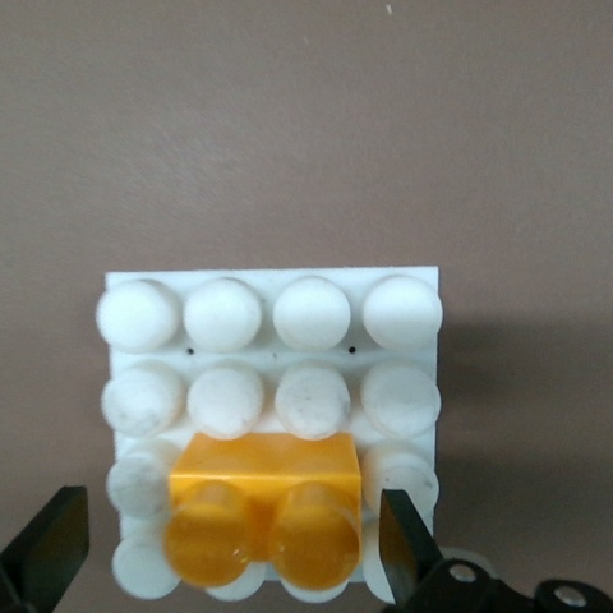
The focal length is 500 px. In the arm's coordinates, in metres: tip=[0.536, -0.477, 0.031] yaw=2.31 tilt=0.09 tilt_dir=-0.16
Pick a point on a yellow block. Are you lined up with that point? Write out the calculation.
Yellow block: pixel (264, 492)
Going straight down, the gripper lands at: (236, 499)
Gap right in the picture ≈ 0.009 m
Gap up in the picture ≈ 0.003 m
Picture right, in the arm's axes = (cos(yaw), sin(yaw)) = (cos(2.31), sin(2.31)) = (-0.674, 0.739)
Picture up, in the arm's axes = (-sin(yaw), cos(yaw)) = (-0.739, -0.674)
Move = gap right · picture right + gap up · picture up = 0.009 · (-0.674, 0.739) + 0.003 · (-0.739, -0.674) = (-0.008, 0.005) m
Goal = tip + move = (0.536, -0.477) + (-0.008, 0.005) = (0.528, -0.472) m
Length of the move = √((-0.008)² + 0.005²) = 0.009 m
Lined up (within 0.02 m)? 0.009 < 0.02, so yes
